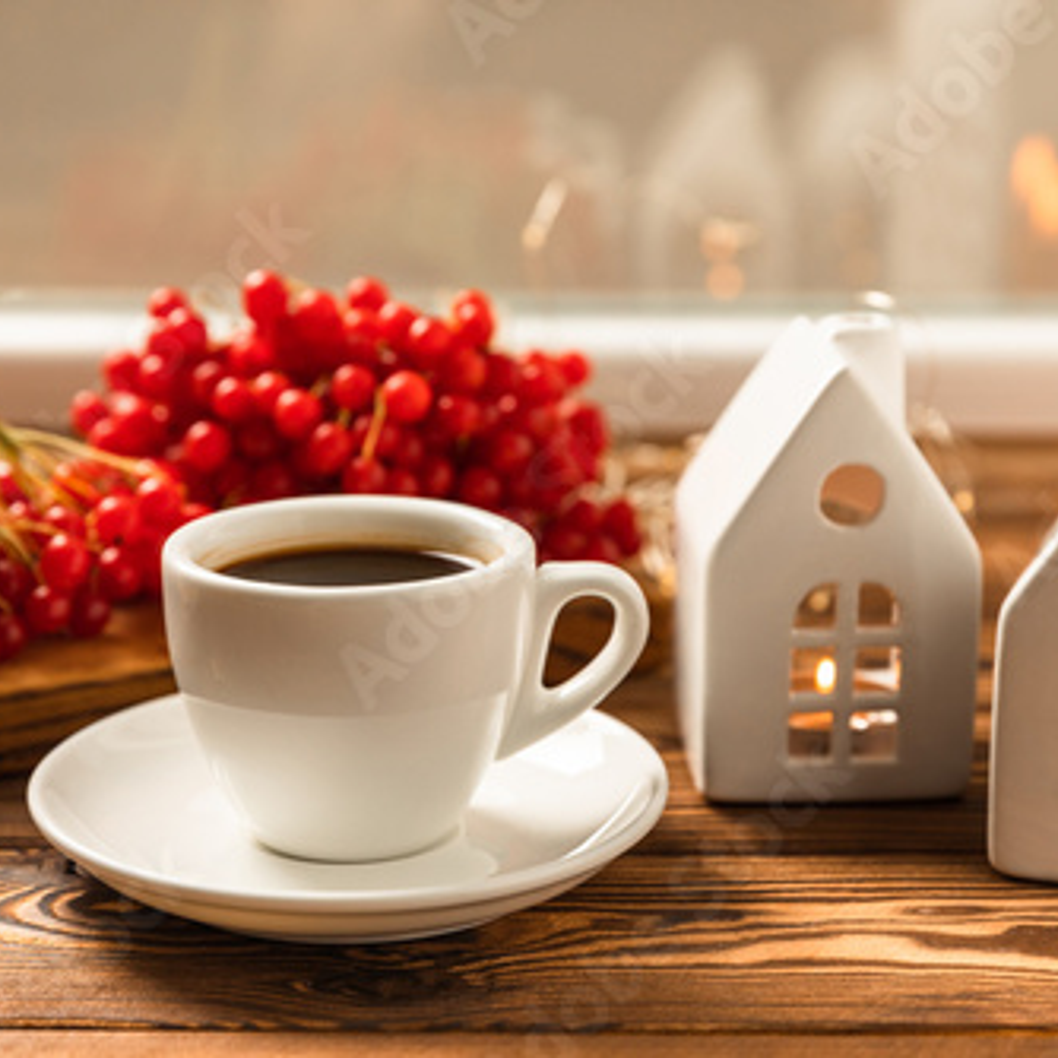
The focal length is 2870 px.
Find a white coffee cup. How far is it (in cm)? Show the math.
Position in the image: (372, 669)
Endpoints: (182, 688), (644, 638)
Size in pixels = √((644 - 182)² + (688 - 638)²) = 465 px
Physical size ≈ 8.9 cm
Distance from the camera = focal length × physical size / size in pixels = 2870 × 8.9 / 465 = 54.9 cm
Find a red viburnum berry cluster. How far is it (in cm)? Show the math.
Position in the image: (365, 410)
Endpoints: (106, 365), (600, 454)
Size in pixels = √((600 - 106)² + (454 - 365)²) = 502 px
Physical size ≈ 12.2 cm
Distance from the camera = focal length × physical size / size in pixels = 2870 × 12.2 / 502 = 69.7 cm
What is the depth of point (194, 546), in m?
0.565
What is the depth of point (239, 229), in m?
0.939
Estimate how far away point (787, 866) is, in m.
0.584
